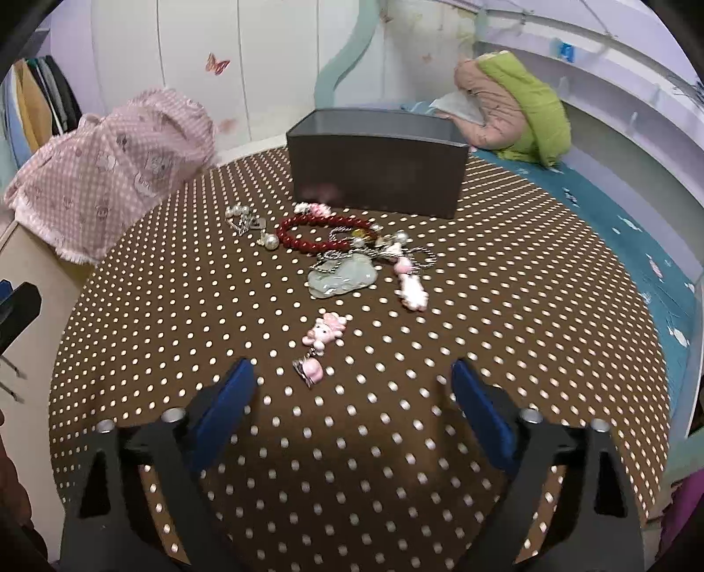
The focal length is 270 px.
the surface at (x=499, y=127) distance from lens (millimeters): 926
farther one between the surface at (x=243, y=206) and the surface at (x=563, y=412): surface at (x=243, y=206)
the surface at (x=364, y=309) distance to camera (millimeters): 160
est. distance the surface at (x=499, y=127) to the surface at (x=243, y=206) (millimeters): 1211
